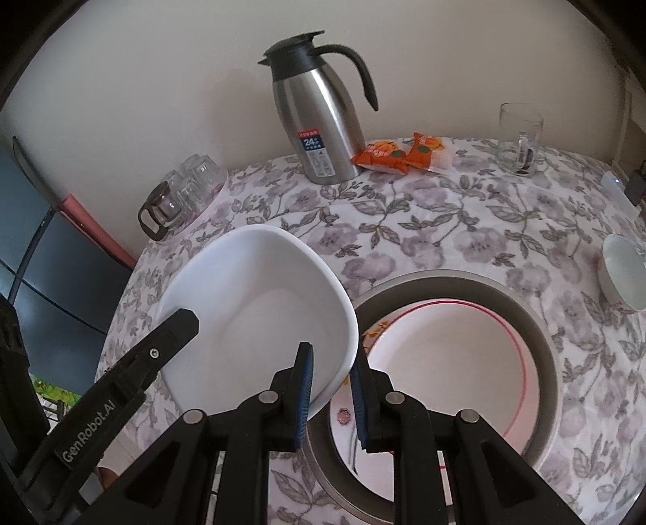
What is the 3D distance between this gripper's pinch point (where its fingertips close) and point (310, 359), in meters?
0.026

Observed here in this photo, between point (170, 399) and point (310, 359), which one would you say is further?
point (170, 399)

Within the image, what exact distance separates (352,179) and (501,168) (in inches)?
11.05

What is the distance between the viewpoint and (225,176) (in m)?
0.565

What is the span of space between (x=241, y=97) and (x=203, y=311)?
544 mm

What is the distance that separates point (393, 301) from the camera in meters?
0.219

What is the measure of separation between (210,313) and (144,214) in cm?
54.4

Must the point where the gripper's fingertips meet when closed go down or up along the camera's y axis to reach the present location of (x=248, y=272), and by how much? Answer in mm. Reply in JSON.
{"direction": "up", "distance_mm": 44}

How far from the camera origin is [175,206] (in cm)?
52.9

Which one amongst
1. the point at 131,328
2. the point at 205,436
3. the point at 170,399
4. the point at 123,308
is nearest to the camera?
the point at 205,436

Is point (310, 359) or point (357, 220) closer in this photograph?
point (310, 359)

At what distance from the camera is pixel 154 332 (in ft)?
0.355

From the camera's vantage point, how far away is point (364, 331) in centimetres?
21.7

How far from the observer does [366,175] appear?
1.349 feet

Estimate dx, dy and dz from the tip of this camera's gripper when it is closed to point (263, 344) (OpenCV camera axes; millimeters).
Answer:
(-44, 3, 28)

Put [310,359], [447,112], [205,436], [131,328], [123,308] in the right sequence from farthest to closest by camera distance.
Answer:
[123,308], [131,328], [447,112], [310,359], [205,436]

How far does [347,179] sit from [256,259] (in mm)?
328

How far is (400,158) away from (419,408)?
39.4 cm

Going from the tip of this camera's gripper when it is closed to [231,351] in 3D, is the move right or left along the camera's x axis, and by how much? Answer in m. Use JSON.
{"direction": "left", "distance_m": 0.068}

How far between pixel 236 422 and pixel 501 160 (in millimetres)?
501

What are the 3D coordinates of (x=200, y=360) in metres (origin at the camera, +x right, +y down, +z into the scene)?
(-0.086, 0.051, 0.146)

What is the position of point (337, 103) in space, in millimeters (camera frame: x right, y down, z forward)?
(16, -282, 312)

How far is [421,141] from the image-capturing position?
0.353 meters

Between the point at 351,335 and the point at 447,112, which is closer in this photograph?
the point at 351,335

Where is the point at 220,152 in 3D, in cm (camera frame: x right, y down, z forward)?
(-29.9, -36.9, 57.5)

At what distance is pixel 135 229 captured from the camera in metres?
0.968

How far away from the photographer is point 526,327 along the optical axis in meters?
0.164
